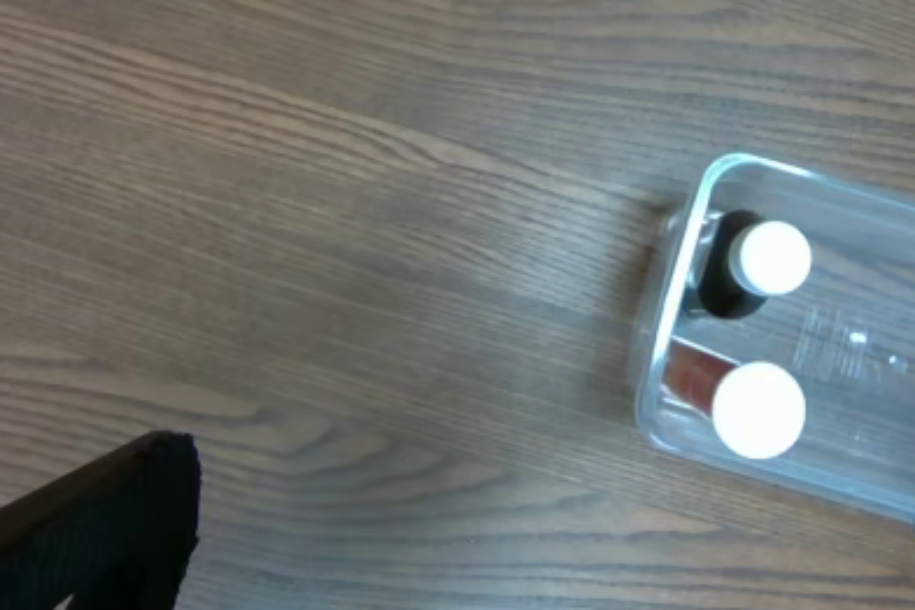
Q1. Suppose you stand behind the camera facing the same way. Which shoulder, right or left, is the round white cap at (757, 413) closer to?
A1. Right.

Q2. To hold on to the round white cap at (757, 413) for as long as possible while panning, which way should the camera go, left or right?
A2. Right.

